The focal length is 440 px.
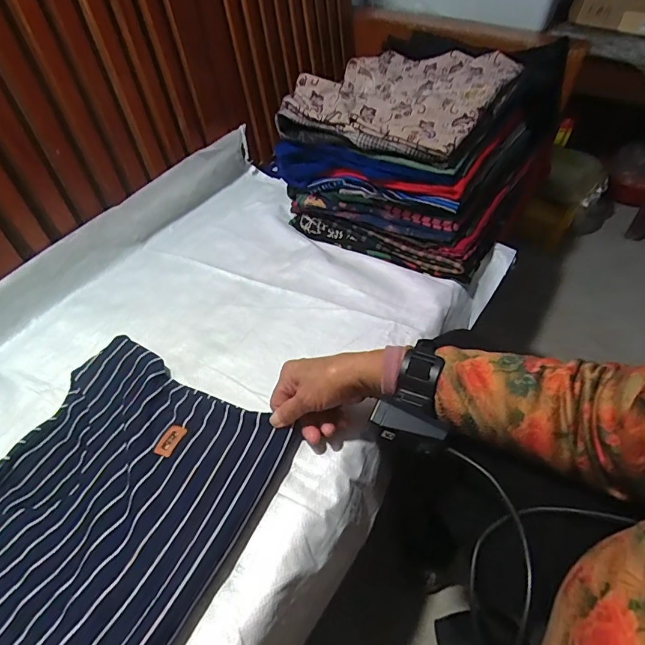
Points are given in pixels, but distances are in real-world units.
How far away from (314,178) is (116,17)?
1.125 ft

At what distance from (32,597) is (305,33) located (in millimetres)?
1042

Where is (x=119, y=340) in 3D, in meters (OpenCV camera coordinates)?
(-0.260, 0.023, 0.561)

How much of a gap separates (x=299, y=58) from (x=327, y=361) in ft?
2.532

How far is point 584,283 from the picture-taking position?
121.5 centimetres

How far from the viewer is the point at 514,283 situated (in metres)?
1.205

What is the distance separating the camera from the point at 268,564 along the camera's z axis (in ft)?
1.313

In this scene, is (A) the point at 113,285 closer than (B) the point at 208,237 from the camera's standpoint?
Yes

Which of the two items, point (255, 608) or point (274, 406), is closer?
point (255, 608)

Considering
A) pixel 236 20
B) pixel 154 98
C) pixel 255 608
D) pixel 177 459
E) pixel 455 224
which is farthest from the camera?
pixel 236 20

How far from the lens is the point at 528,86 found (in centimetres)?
72.5

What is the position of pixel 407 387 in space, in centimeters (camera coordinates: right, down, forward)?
(8.0, 6.1, 41.4)

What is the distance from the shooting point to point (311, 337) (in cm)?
58.4

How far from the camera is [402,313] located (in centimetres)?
61.7

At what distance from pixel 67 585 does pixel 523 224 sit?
1.222 meters

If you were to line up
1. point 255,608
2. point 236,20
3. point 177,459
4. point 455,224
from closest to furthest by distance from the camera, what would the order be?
1. point 255,608
2. point 177,459
3. point 455,224
4. point 236,20

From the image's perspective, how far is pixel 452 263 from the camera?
0.644 metres

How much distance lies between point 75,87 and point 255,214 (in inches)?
12.19

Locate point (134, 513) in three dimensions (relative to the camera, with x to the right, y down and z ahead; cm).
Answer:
(-17.6, 17.8, 41.0)

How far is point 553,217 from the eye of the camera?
4.058ft

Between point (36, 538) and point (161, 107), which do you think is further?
point (161, 107)

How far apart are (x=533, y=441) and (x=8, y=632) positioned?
45.3 cm

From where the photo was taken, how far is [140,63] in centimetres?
64.8
